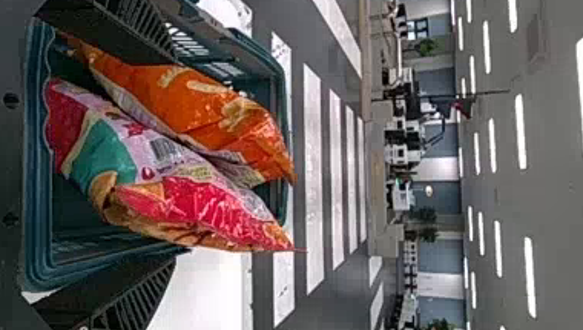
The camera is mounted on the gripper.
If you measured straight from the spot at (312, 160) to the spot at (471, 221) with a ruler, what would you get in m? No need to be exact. Estimated: 10.1 meters.
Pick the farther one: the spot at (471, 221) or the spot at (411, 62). My answer is the spot at (411, 62).
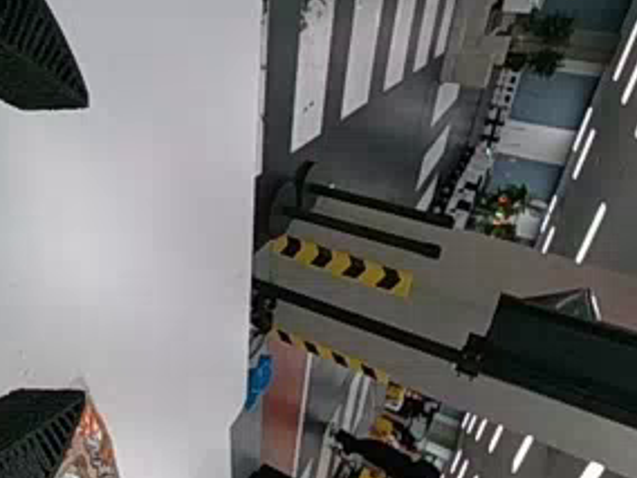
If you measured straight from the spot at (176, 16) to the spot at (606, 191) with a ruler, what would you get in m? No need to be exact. Estimated: 9.1 meters.
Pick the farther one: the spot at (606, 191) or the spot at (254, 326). My answer is the spot at (606, 191).
